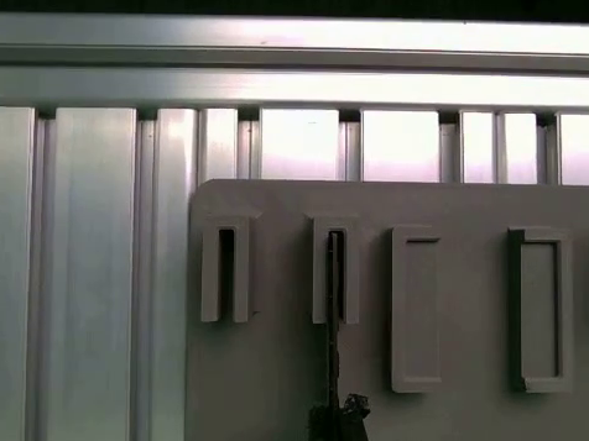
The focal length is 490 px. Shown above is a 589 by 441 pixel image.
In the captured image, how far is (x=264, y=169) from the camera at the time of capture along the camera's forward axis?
0.622 feet

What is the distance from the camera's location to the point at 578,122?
7.61 inches

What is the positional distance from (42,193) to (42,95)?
1.50 inches

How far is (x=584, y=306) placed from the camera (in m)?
0.184

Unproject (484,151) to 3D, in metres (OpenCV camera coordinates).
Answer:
(0.075, -0.027, 0.193)

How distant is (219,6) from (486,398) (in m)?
0.989

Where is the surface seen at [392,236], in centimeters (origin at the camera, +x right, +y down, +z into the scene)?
(3.5, 0.6, 17.4)

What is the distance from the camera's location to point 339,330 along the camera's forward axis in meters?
0.182

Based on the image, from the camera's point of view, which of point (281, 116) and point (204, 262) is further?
point (281, 116)

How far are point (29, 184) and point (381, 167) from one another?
136 millimetres

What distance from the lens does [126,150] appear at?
0.190 metres

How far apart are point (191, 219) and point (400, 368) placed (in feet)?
0.307

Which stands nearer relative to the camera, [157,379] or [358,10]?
[157,379]

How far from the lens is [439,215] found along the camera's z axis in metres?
0.184

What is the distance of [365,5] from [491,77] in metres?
0.906

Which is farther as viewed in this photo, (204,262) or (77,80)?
(77,80)

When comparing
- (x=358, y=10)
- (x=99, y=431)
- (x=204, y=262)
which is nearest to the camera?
(x=204, y=262)

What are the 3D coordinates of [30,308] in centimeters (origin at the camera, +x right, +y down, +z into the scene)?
(-10.0, 3.3, 18.6)

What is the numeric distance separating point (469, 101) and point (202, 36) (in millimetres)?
108

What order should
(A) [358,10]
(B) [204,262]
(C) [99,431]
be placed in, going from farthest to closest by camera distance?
1. (A) [358,10]
2. (C) [99,431]
3. (B) [204,262]

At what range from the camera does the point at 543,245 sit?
0.176m

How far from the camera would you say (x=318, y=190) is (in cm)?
18.4

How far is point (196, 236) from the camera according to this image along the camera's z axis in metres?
0.186
